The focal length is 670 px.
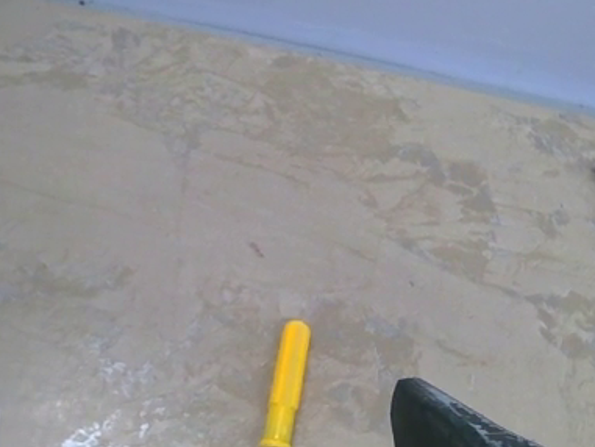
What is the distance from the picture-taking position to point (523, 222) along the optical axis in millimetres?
499

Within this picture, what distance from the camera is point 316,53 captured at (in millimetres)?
552

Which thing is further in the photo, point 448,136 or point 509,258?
point 448,136

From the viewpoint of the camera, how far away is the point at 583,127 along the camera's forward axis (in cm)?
56.3

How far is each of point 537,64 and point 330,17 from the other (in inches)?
6.75

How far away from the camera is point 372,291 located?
44.2 cm

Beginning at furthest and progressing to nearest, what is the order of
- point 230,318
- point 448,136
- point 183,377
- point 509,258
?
1. point 448,136
2. point 509,258
3. point 230,318
4. point 183,377

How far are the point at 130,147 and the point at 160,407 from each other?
0.620 feet

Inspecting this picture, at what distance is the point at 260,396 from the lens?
0.388 meters

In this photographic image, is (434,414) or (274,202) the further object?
(274,202)

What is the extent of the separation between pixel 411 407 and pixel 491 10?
463 millimetres

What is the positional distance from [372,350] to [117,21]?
0.325m

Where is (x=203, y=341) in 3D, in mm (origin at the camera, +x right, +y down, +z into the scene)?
(-57, 72, 400)

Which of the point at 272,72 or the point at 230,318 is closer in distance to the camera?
the point at 230,318

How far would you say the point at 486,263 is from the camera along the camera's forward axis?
18.61 inches

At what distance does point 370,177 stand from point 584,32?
204 millimetres

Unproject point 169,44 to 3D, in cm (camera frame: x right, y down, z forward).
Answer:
(-10.1, -13.9, 52.9)

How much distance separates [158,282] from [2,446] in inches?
5.23

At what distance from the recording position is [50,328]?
385 millimetres

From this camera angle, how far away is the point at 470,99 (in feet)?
1.828

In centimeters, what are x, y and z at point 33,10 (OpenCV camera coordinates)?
(-20.8, -16.7, 52.4)

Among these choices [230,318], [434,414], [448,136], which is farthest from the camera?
[448,136]

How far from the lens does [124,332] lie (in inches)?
15.48
